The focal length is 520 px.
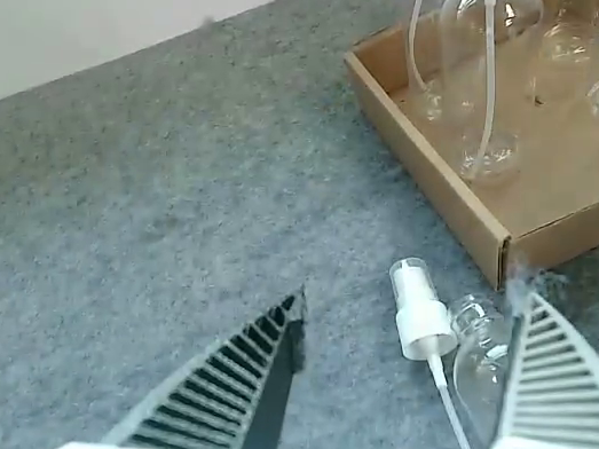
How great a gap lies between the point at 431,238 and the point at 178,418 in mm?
185

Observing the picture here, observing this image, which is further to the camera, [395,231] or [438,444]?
[395,231]

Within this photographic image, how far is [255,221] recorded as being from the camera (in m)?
0.291

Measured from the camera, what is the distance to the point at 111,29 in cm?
42.2

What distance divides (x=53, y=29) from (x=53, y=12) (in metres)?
0.014

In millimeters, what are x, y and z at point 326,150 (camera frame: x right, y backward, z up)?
(16, -308, 44)

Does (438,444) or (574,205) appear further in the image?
(574,205)

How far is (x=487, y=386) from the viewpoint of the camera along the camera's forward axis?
0.206 m

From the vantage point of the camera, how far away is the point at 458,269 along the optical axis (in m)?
0.238

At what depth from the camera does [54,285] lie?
306mm

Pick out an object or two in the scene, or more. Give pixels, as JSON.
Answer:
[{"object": "clear bottle", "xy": [482, 364]}]

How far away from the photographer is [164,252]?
297 mm

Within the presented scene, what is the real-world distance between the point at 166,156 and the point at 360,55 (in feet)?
0.468

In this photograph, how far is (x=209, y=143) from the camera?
1.121 feet

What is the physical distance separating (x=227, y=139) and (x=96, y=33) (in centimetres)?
17.3

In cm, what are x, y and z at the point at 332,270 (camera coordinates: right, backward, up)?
(1.7, -25.8, -2.3)

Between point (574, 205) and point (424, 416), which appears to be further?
point (574, 205)

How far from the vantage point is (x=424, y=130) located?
0.965ft
